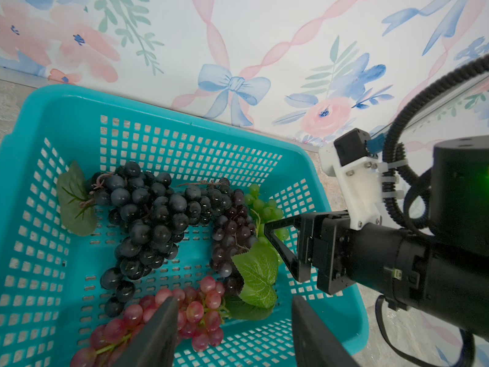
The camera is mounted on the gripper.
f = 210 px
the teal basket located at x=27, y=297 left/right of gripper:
left
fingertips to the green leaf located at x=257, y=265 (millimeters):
164
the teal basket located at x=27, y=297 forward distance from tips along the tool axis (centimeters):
3.7
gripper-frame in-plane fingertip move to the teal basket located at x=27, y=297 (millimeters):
left: 152 / down: 46
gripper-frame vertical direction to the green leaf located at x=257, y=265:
down
